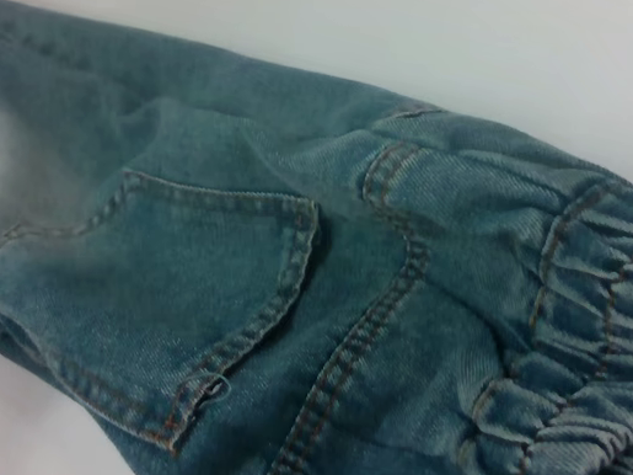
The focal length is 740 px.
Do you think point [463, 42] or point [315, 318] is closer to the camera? point [315, 318]
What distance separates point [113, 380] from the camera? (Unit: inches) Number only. 10.6
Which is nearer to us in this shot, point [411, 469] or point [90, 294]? point [411, 469]
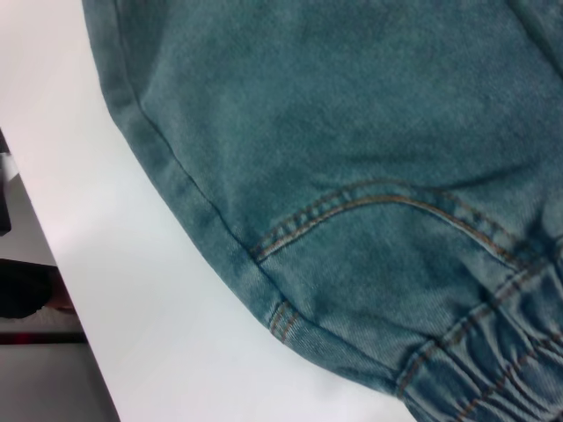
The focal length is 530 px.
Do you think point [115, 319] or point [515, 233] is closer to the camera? point [515, 233]
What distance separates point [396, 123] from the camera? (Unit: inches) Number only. 8.7
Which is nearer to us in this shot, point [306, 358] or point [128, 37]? point [306, 358]
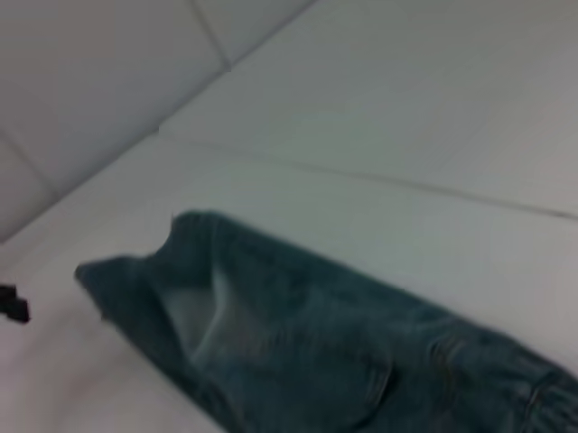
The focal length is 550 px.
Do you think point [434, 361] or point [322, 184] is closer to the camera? point [434, 361]
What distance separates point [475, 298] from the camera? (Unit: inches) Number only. 16.1
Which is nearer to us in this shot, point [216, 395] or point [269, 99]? point [216, 395]
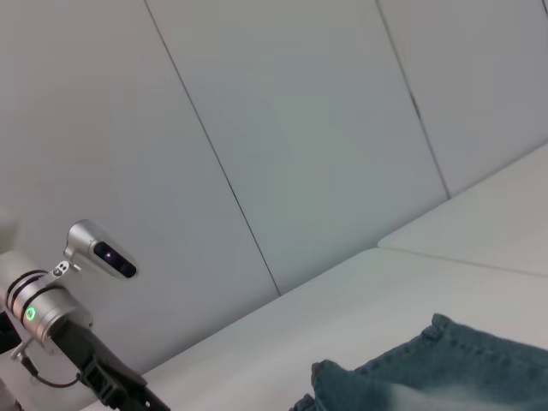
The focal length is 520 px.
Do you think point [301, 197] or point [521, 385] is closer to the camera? point [521, 385]
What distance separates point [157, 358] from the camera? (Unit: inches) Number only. 33.7
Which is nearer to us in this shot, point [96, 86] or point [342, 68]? point [96, 86]
